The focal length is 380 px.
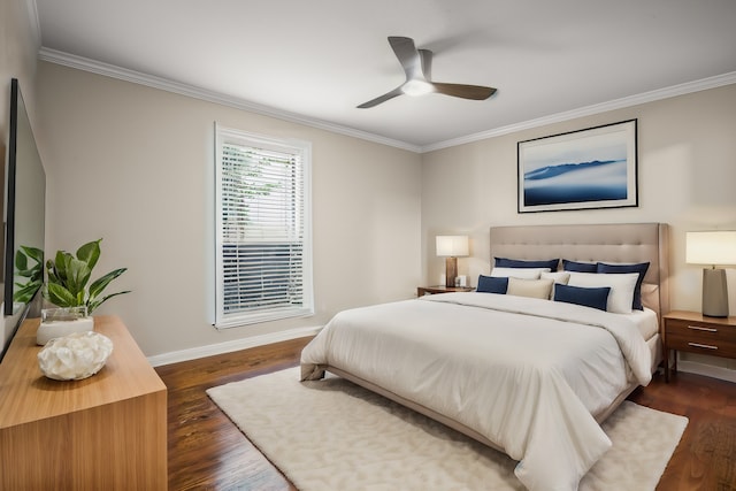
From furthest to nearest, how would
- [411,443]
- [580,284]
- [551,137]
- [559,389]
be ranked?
1. [551,137]
2. [580,284]
3. [411,443]
4. [559,389]

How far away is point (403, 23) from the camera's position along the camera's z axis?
2.54m

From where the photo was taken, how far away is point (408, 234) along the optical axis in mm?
5758

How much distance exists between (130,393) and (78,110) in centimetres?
292

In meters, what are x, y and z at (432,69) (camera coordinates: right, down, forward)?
(0.55, -1.50, 3.26)

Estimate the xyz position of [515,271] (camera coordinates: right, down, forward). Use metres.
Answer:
(1.60, 0.29, 4.12)

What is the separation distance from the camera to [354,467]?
1963 mm

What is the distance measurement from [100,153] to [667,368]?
5.07 meters

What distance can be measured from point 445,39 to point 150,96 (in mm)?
2622

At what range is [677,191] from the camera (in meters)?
3.59

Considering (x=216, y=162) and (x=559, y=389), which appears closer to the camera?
(x=559, y=389)

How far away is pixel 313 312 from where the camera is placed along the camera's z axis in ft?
15.1

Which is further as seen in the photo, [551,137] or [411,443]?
[551,137]

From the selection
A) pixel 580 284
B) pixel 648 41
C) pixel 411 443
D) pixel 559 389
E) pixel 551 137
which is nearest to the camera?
pixel 559 389

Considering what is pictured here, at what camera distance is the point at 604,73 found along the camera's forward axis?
10.7ft

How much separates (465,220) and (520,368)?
140 inches

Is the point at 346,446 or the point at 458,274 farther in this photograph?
the point at 458,274

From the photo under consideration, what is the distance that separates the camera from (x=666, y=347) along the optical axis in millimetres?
3232

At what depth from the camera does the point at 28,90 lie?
7.88ft

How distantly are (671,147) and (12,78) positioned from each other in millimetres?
4818

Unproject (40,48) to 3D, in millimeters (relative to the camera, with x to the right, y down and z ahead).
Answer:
(-2464, -1481, 2873)

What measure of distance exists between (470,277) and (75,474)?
471cm

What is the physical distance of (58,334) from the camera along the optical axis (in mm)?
1791
